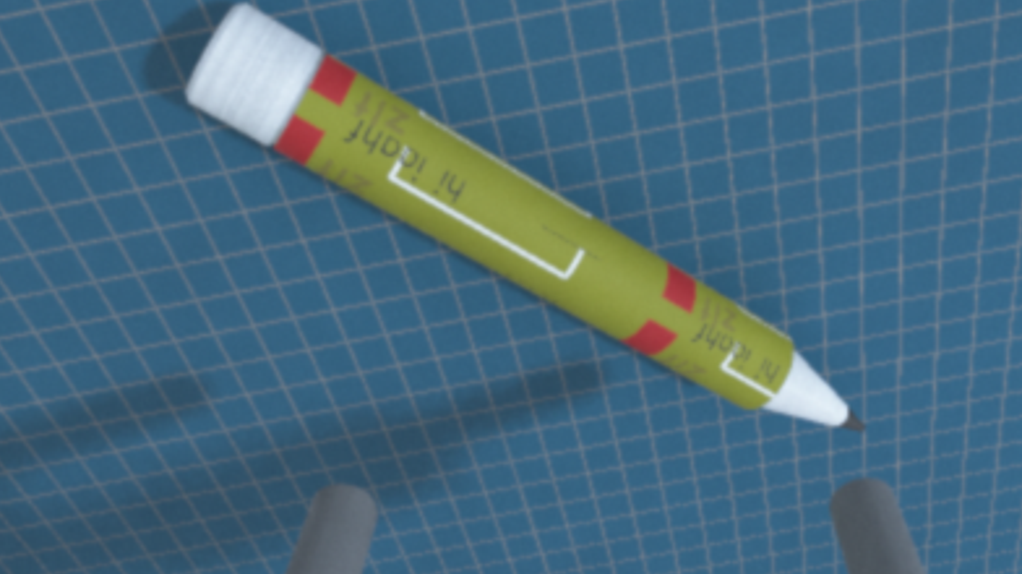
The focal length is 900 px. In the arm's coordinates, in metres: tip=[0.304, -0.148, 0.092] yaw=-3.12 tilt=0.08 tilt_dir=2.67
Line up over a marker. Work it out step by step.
Marker: at (496, 215)
Going straight down, the gripper lands at: (582, 307)
Error right in the picture ≈ -0.015 m
Error up in the picture ≈ 0.031 m
Picture right, in the arm's axes = (cos(yaw), sin(yaw)) = (cos(-3.12), sin(-3.12)) = (-1.000, -0.022)
Picture up, in the arm's axes = (-sin(yaw), cos(yaw)) = (0.022, -1.000)
Move = error right × picture right + error up × picture up = -0.015 × (-1.000, -0.022) + 0.031 × (0.022, -1.000) = (0.016, -0.031) m
New position = tip + move = (0.304, -0.148) + (0.016, -0.031) = (0.320, -0.179) m
Length of the move = √(0.016² + (-0.031)²) = 0.035 m
Lined up before moving (within 0.02 m)? 0.035 ≥ 0.02, so no
